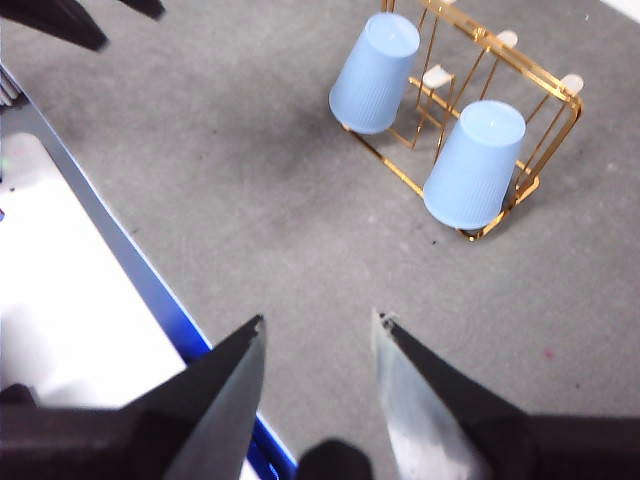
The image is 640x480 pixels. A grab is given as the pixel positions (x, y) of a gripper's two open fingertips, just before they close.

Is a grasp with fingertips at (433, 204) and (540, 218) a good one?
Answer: No

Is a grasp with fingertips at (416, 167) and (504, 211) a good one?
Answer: No

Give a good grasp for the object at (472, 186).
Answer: [[437, 135], [522, 175]]

